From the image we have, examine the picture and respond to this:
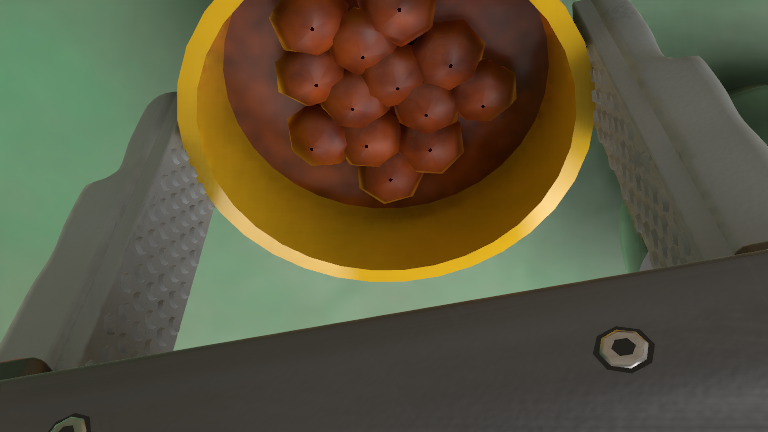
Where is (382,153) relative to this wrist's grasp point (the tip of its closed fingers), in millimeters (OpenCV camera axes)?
(-1, 13, 5)

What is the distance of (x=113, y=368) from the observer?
0.072 metres

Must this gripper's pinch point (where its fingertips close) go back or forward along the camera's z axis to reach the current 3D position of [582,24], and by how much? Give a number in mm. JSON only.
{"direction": "back", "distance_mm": 19}

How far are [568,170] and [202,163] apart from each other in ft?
0.235

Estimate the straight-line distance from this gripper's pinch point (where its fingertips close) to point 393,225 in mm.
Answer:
34

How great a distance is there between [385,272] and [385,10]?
0.056 metres

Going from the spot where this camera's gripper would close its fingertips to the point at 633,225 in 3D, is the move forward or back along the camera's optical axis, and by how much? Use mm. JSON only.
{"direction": "forward", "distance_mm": 23}

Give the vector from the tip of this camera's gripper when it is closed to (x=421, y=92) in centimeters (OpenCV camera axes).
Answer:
(0.7, 0.1, -0.4)

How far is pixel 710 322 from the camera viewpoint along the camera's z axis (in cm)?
5.9

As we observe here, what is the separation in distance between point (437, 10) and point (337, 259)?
5.7cm

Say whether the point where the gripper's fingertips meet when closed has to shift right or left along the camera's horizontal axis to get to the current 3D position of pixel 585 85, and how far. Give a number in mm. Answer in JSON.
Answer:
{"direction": "right", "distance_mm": 36}

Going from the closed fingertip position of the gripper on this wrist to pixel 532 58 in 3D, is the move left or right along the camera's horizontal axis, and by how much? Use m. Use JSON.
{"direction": "right", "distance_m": 0.030}

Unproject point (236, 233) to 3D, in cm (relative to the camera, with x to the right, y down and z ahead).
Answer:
(-4.4, 0.5, 21.5)

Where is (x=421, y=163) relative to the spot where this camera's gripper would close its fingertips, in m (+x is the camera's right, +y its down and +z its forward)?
(0.008, 0.015, 0.006)

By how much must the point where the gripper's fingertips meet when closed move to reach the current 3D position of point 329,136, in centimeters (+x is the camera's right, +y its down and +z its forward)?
(-1.2, 1.0, 0.2)

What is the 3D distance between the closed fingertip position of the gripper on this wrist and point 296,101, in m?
0.020

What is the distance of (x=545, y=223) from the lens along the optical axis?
21.3 cm

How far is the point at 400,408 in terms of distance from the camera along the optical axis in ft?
0.197

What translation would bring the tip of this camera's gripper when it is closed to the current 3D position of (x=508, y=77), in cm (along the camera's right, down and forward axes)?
(2.5, -0.1, -0.4)

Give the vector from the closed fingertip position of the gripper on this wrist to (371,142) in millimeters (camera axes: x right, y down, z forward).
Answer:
(-3, 11, 3)
